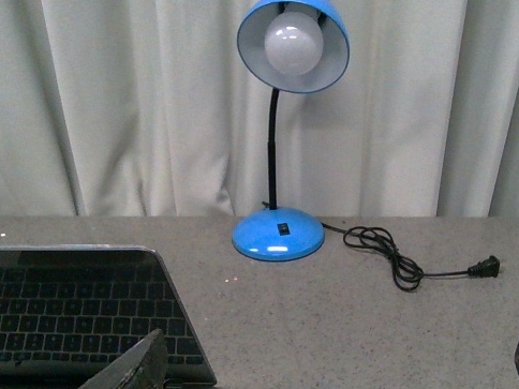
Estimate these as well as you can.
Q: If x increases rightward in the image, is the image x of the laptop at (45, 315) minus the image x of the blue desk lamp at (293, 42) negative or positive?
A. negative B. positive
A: A.
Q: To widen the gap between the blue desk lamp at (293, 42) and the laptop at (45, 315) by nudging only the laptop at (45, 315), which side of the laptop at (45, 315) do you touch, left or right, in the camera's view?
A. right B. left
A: A.
